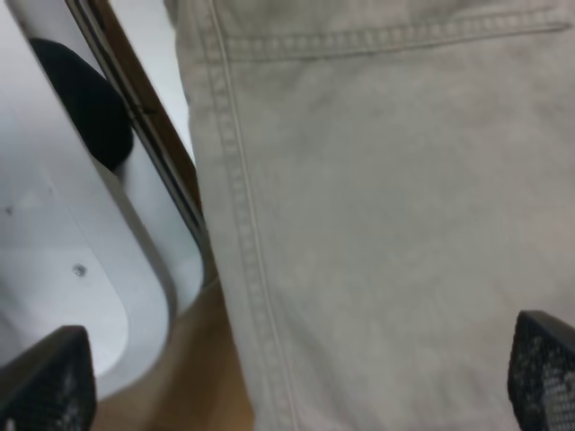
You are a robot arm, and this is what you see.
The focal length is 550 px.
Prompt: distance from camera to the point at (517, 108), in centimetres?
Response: Approximately 25.1 cm.

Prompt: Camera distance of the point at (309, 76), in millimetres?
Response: The camera is 247 mm from the point at (309, 76).

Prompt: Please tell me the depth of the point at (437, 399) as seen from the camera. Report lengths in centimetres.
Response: Estimated at 26.4 cm.

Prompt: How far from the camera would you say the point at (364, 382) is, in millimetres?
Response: 262 mm or so.

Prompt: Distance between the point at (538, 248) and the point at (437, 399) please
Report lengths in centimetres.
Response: Somewhere around 8.6 cm.

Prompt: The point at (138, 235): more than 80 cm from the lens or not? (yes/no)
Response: No.

